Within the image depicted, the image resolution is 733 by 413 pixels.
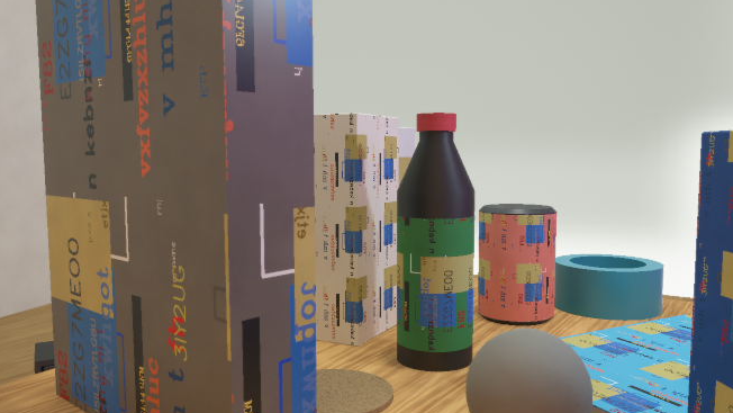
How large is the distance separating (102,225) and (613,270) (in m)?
0.464

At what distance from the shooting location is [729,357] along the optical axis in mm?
268

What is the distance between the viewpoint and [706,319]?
0.283m

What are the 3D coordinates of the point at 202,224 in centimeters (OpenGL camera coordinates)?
(-7.6, -0.8, -28.9)

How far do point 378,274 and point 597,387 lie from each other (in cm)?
22.7

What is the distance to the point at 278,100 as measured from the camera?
0.294m

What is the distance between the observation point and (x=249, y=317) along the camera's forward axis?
28.7 cm

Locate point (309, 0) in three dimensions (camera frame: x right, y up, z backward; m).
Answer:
(-0.028, 0.100, -0.305)

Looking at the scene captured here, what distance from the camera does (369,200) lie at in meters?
0.530

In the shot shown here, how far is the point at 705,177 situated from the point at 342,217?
11.60 inches

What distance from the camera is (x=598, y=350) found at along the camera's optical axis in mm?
440

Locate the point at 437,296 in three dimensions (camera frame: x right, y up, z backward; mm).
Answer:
(52, -66, -456)

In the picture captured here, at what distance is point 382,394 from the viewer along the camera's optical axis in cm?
40.8

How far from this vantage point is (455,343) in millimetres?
462

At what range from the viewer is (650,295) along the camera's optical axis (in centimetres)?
60.5
